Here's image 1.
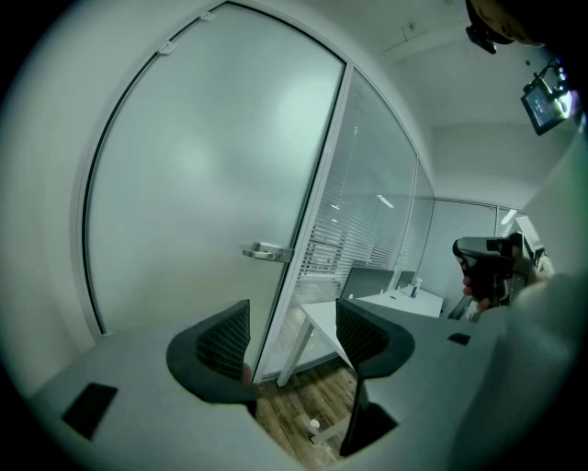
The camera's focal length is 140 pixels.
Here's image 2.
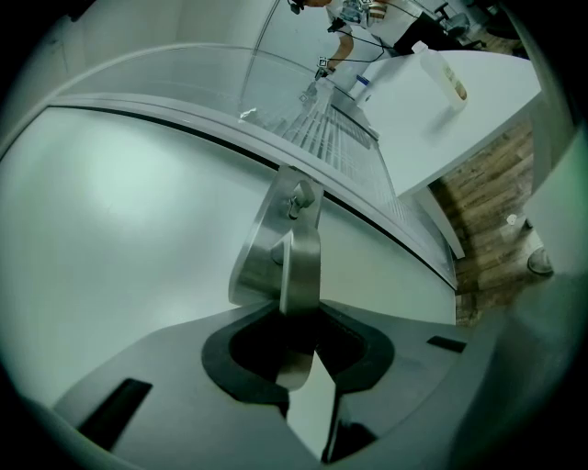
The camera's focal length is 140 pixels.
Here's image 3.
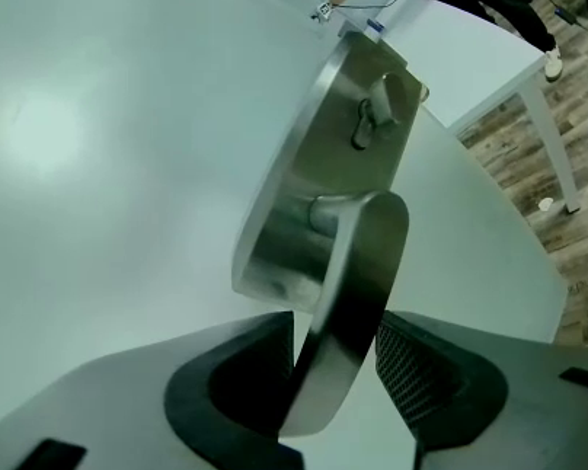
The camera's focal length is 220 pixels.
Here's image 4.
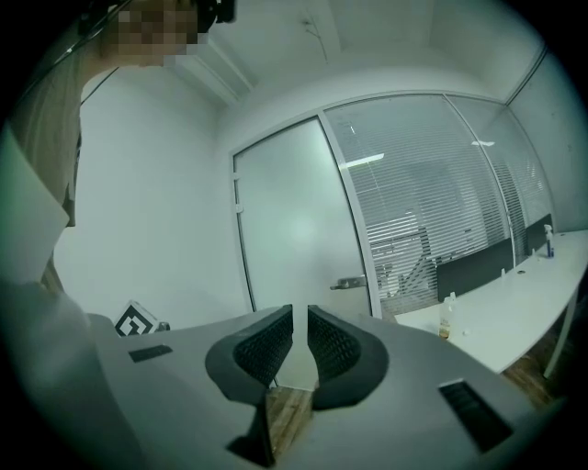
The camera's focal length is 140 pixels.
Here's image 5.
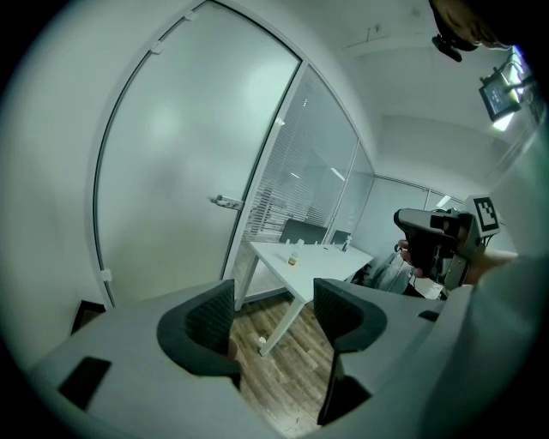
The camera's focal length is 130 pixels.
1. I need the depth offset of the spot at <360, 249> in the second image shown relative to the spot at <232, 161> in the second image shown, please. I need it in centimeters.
The spot at <360, 249> in the second image shown is 4.3 cm farther back.
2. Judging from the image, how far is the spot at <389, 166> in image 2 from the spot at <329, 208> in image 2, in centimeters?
Looks like 32.9 cm.
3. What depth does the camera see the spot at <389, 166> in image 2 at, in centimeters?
36.3 cm, roughly.
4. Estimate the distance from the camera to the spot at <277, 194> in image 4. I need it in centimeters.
The spot at <277, 194> in image 4 sits about 103.9 cm away.
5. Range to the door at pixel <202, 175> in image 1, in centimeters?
40.2 cm, roughly.
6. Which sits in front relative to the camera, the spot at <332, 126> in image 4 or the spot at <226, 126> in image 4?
The spot at <332, 126> in image 4.
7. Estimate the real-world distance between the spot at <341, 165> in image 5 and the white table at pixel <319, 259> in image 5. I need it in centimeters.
I get 110.8 cm.
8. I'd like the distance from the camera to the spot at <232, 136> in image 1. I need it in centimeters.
About 41.5 cm.
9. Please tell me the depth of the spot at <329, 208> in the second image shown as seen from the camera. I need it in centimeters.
It's about 21.6 cm away.
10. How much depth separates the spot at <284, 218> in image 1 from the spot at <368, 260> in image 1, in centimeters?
About 35.6 cm.
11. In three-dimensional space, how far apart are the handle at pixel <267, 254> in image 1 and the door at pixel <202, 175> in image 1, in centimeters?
Around 38.0 cm, point to point.
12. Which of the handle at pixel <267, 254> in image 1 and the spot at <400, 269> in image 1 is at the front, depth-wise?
The handle at pixel <267, 254> in image 1 is in front.
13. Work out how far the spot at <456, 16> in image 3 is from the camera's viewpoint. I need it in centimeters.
Estimated at 38.0 cm.
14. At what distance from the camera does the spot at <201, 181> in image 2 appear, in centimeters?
The depth is 14.1 cm.
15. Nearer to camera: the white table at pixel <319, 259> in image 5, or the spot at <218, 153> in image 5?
I'd say the spot at <218, 153> in image 5.
